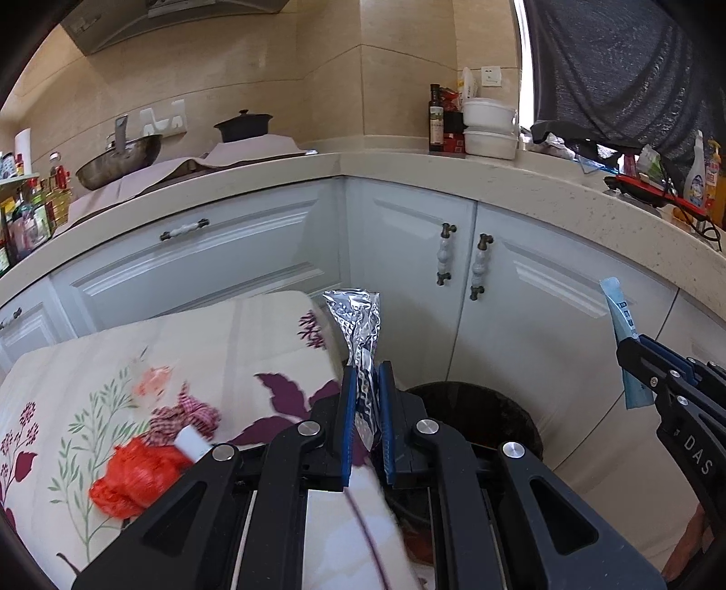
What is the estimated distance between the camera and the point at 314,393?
0.797 ft

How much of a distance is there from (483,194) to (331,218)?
458 mm

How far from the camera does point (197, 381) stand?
249 millimetres

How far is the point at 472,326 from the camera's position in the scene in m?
0.51

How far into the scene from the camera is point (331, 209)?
715mm

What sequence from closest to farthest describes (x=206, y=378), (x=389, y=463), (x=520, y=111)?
(x=389, y=463), (x=206, y=378), (x=520, y=111)

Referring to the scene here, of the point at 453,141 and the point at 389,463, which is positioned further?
the point at 453,141

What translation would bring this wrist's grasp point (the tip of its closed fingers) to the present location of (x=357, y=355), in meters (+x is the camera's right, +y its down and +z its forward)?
(-0.004, -0.012, -0.004)

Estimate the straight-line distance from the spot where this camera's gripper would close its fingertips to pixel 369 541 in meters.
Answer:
0.12

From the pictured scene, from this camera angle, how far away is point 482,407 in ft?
1.49

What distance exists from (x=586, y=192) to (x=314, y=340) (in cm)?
36.9

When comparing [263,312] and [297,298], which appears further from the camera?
[297,298]

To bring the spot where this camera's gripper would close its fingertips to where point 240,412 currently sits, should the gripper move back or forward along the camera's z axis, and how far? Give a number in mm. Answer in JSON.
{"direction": "forward", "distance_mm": 90}

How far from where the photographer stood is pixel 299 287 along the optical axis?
77.2 centimetres

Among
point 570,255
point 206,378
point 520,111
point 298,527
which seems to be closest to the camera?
point 298,527

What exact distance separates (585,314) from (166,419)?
51.3cm

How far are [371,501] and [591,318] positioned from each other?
1.203ft

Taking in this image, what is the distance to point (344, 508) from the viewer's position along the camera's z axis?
0.15 m

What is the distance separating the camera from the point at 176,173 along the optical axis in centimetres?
47.8

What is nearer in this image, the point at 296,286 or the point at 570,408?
the point at 570,408

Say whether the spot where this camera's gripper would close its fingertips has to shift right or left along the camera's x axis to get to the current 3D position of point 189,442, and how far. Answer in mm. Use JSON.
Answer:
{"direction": "left", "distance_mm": 128}

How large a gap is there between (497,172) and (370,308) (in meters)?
0.32

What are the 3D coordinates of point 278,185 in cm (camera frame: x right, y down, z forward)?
(-20.9, -28.2, 59.6)

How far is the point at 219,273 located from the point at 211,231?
109 mm

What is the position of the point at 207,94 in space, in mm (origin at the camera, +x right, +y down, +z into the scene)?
(-636, -838, 731)

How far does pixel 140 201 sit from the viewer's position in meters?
0.41

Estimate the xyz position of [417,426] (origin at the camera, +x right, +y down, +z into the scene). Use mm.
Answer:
(15, 37, 77)
